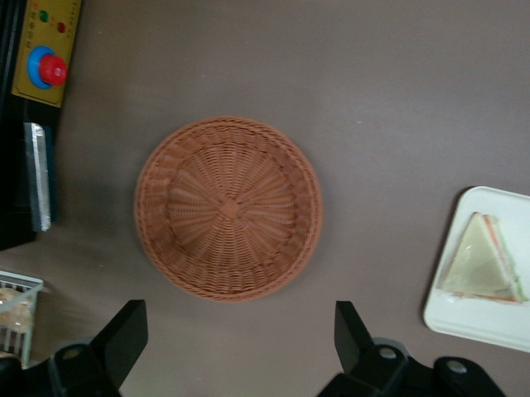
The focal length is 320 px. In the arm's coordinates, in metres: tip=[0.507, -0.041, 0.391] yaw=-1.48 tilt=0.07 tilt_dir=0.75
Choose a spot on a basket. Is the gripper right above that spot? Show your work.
Basket: pixel (228, 208)
Spot straight below the gripper: (268, 208)
Offset right in the picture ≈ -0.066 m
Offset up in the picture ≈ 0.001 m
Picture right, in the arm's axes = (cos(yaw), sin(yaw)) = (cos(-1.48), sin(-1.48)) = (0.091, -0.996)
Picture up, in the arm's axes = (-sin(yaw), cos(yaw)) = (0.996, 0.091)
Move = offset right · picture right + offset up · picture up = -0.066 · (0.091, -0.996) + 0.001 · (0.996, 0.091) = (-0.005, 0.066) m
New position = tip + move = (0.507, -0.041) + (-0.005, 0.066) = (0.502, 0.025) m
Length of the move = √((-0.005)² + 0.066²) = 0.066 m
Lined up (within 0.02 m)? 0.066 ≥ 0.02, so no
